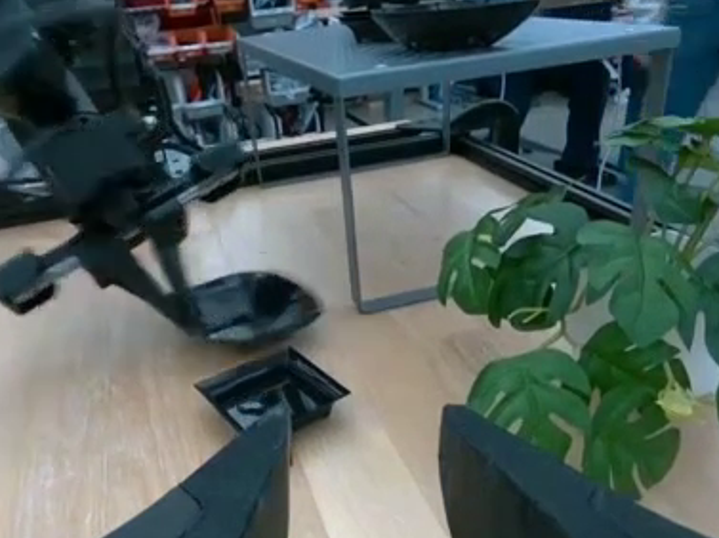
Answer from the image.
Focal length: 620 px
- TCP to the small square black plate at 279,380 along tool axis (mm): 220
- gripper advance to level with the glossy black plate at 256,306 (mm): 290
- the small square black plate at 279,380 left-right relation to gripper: left
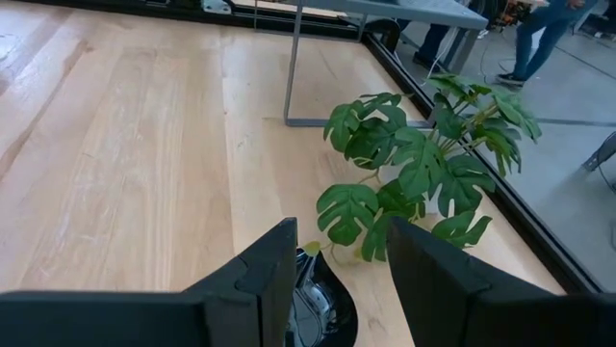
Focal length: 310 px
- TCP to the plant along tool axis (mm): 174
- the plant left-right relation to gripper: right
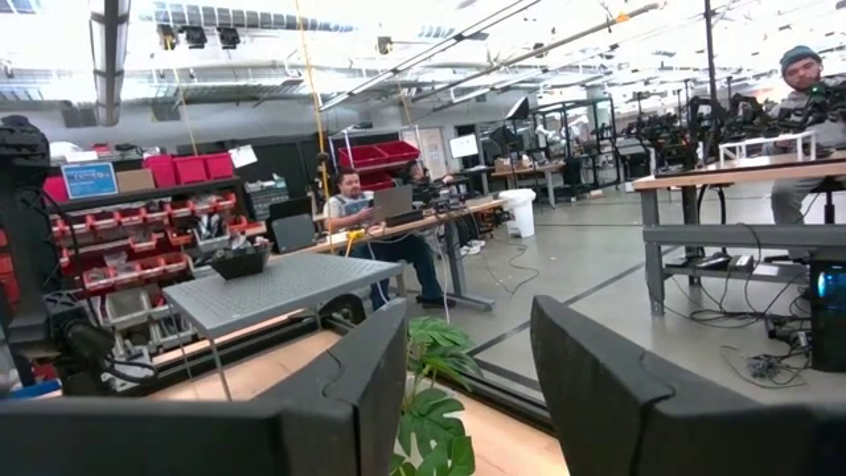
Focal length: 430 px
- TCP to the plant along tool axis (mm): 216
